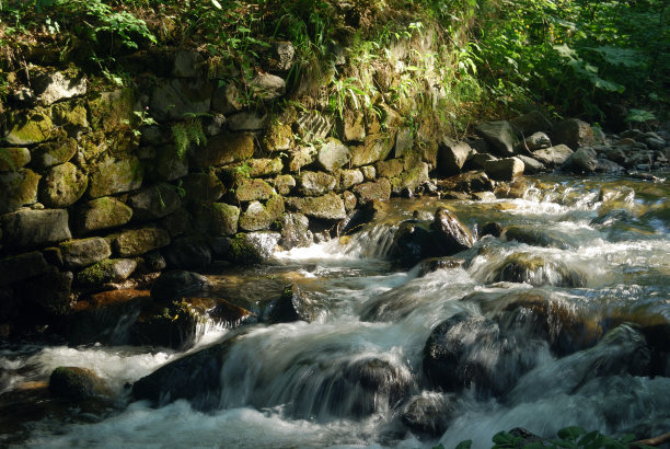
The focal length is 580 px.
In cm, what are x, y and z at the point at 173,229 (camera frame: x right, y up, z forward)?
(-153, -5, 548)

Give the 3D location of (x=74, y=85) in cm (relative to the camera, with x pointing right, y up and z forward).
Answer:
(-209, 111, 465)

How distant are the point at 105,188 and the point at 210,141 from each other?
112cm

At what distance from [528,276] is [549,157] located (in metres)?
4.17

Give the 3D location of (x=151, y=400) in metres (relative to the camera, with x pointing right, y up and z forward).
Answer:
(-1.18, -1.13, 3.72)

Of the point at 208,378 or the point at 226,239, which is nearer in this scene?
the point at 208,378

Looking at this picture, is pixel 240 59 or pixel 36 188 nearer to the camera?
pixel 36 188

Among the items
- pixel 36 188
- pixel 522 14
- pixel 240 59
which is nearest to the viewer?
pixel 36 188

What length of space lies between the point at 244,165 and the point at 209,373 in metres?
2.57

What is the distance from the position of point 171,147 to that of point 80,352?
197 cm

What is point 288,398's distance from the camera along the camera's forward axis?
3.66 meters

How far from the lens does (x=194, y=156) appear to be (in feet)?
18.2

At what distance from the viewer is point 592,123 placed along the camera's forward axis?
9773 millimetres

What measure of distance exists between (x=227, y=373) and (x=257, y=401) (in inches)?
11.7

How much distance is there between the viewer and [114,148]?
16.3ft

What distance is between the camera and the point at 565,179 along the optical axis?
7730 mm

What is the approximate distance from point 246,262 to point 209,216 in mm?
590

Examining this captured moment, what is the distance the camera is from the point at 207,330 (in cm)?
444

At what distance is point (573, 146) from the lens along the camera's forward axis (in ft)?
28.9

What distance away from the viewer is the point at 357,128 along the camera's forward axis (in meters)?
6.71

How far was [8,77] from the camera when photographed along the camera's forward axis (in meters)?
4.34

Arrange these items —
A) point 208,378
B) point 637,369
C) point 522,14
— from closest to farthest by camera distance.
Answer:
1. point 637,369
2. point 208,378
3. point 522,14

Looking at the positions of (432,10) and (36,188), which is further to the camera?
(432,10)
